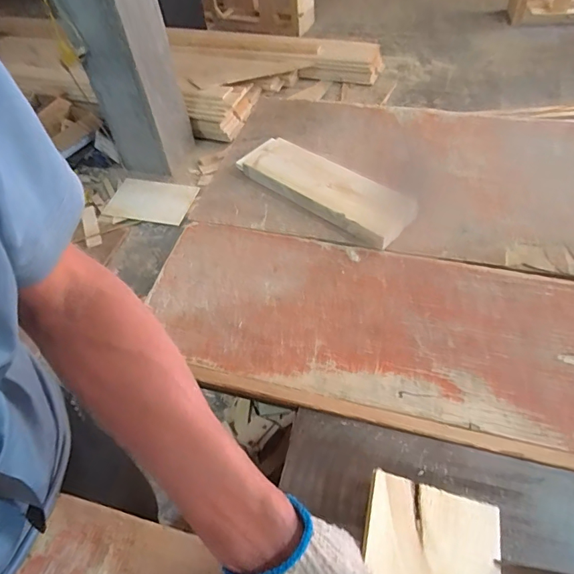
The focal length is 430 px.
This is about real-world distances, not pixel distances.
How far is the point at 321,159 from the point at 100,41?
4.150ft

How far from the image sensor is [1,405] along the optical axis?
0.38 m

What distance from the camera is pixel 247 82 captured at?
221.0 centimetres

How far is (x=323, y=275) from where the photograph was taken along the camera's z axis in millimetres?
614

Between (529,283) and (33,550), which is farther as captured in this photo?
(529,283)

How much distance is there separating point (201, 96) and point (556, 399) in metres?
2.01

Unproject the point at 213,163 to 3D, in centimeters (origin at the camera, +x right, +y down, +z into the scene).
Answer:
(-34.6, -58.3, 203.8)

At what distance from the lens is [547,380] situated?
496 millimetres

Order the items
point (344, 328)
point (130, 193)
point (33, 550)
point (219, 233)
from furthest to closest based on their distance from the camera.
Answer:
1. point (130, 193)
2. point (219, 233)
3. point (344, 328)
4. point (33, 550)

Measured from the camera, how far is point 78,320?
0.33 metres

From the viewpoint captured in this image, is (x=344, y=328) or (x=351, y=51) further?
(x=351, y=51)

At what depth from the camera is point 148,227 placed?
6.105 ft

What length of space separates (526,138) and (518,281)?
13.43 inches

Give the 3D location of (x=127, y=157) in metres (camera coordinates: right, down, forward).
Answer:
(-0.725, -0.589, 1.960)

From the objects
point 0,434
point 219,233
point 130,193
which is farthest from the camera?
point 130,193

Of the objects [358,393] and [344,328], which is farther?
[344,328]

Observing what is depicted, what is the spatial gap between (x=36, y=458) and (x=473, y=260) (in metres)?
0.58

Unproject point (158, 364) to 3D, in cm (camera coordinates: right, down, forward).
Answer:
(-10.0, 6.0, 33.4)

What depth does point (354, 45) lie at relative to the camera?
2332mm

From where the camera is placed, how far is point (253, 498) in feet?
1.04

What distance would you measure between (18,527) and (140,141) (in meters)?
1.76

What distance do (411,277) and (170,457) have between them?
0.40 meters

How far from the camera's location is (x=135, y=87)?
1.67 metres
